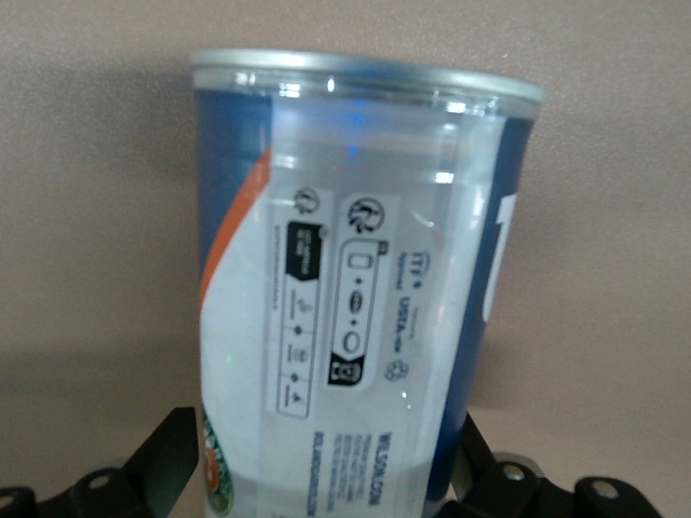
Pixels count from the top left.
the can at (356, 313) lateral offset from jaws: 12 mm right
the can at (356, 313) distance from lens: 79 mm
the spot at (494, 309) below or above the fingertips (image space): above
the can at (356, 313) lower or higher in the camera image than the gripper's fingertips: higher
